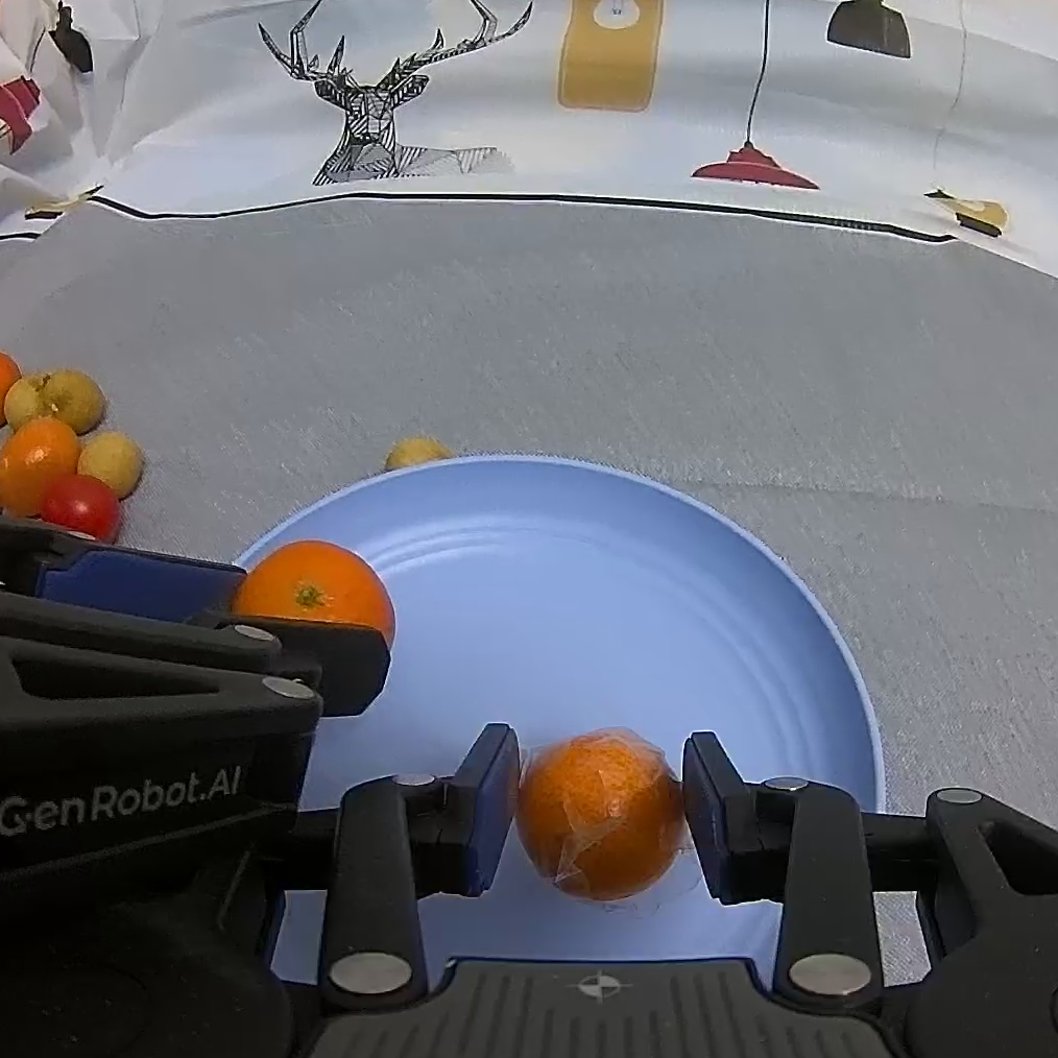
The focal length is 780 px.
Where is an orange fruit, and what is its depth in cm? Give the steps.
Location: (600, 809)
Edge pixels: (571, 738), (632, 893)
Size in the image = √((632 − 571)² + (893 − 738)²) = 167 px
Real size ≈ 3.1 cm
Distance from the camera = focal length × real size / size in the image = 780 × 3.1 / 167 = 14.5 cm
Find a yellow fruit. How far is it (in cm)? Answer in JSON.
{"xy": [114, 455], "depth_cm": 25.7}
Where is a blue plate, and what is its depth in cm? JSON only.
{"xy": [559, 596], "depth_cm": 24.6}
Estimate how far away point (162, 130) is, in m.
0.453
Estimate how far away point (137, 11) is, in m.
0.390
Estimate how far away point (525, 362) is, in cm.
32.6
